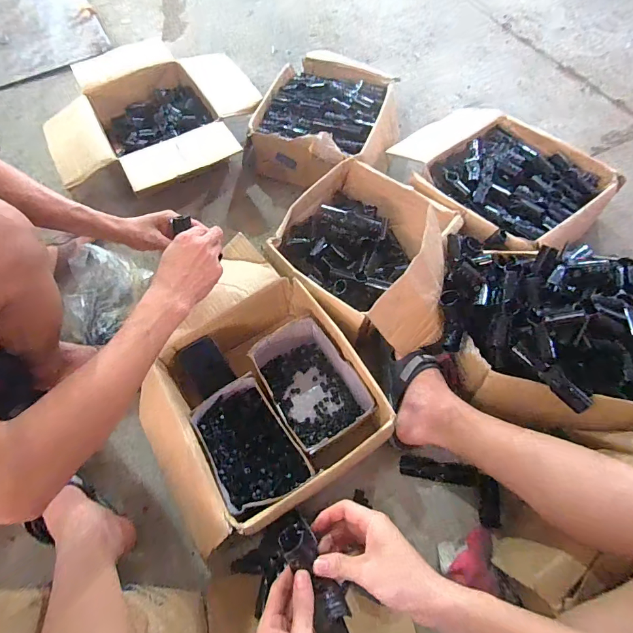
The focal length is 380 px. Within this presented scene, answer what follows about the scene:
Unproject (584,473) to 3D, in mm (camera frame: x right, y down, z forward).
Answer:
(356, 208, 518)

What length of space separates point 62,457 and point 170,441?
236mm

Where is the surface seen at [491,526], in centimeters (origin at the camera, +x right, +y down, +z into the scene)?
(28.8, 34.7, 64.0)

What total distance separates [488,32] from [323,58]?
2.330 ft

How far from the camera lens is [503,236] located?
0.743 meters

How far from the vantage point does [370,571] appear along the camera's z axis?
0.389 m

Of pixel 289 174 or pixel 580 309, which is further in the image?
pixel 289 174

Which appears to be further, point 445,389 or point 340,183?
point 340,183

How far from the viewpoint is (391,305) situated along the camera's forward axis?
630 mm

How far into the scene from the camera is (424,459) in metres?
0.686

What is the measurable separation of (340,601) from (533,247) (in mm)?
666

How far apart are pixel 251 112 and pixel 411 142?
424 mm

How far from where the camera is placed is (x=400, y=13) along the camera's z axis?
144.0cm

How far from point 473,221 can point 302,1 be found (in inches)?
48.08

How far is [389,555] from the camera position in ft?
1.294

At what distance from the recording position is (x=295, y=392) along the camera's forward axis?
73.2cm

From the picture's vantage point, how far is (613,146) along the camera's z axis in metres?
1.061

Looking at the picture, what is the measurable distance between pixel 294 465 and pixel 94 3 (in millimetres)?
1918

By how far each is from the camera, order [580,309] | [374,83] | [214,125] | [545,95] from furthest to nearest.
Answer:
[545,95], [374,83], [214,125], [580,309]

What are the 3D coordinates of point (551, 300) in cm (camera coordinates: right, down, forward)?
(36.8, -2.5, 60.8)

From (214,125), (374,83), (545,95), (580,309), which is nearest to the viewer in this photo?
(580,309)

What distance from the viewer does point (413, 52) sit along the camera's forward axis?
51.77 inches

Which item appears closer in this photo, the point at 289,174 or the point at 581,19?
the point at 289,174
